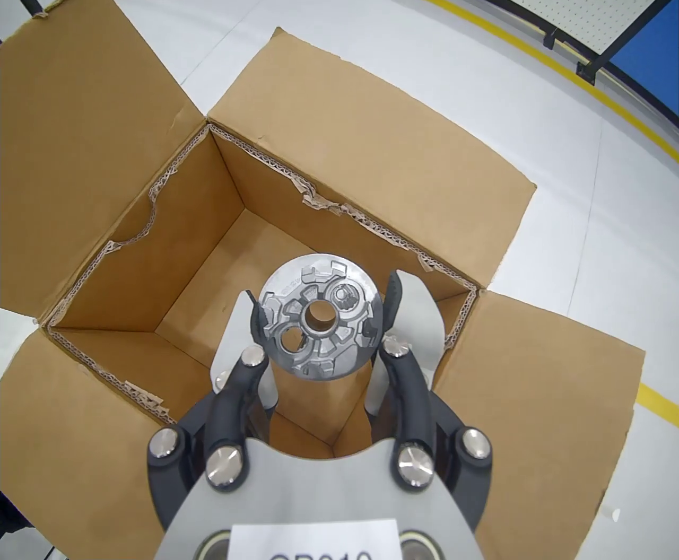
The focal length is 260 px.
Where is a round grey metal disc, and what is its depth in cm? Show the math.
Pixel: (333, 352)
Edge pixels: (315, 253), (328, 379)
Apparent size = sqrt((328 - 315)^2 + (379 - 253)^2) = 127 px
Physical size ≈ 5.6 cm
Distance from the camera = focal length * physical size / apparent size = 260 * 5.6 / 127 = 11.5 cm
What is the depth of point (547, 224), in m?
1.118
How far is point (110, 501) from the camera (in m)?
0.168
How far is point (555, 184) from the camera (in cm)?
116.5
